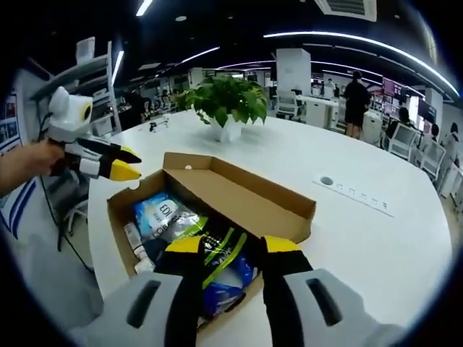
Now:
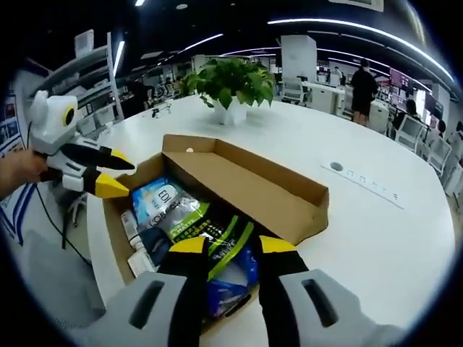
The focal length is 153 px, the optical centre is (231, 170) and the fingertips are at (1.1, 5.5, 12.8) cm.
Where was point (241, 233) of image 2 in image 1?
[236, 242]
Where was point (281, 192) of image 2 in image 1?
[272, 206]
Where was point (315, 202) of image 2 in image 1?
[304, 215]
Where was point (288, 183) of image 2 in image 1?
[279, 198]
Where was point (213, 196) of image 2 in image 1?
[210, 210]
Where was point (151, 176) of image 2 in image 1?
[153, 191]
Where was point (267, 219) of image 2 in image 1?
[258, 230]
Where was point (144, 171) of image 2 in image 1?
[146, 186]
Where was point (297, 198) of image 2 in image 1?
[287, 211]
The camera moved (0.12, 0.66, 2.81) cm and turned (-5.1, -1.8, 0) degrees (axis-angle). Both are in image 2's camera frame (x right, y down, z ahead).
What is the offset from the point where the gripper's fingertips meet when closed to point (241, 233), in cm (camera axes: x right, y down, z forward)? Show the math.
Match in image 1: (236, 242)
Lens distortion: small
With the camera's turn undone = (236, 242) rotated by (5.1, 1.8, 0) degrees = (241, 226)
Shift in y = 226 − 233 = -7 px, too small to triangulate
Depth by eye ≈ 15.5 cm
Right of the camera ≈ 1.0 cm
Down from the camera ≈ 6.7 cm
Offset = (right, down, depth) − fingertips = (1.0, 6.7, 15.5) − (1.1, 5.5, 12.8) = (-0.1, 1.2, 2.7) cm
Between the fingers? no
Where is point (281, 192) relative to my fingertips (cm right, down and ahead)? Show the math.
Match in image 1: (272, 206)
Lens distortion: small
With the camera's turn undone = (272, 206) rotated by (5.1, 1.8, 0) degrees = (276, 192)
Shift in x = 276 − 281 = -5 px, too small to triangulate
Depth by eye ≈ 26.5 cm
Right of the camera ≈ 8.9 cm
Down from the camera ≈ 3.9 cm
Offset = (right, down, depth) − fingertips = (8.9, 3.9, 26.5) − (1.1, 5.5, 12.8) = (7.8, -1.6, 13.7) cm
Between the fingers? no
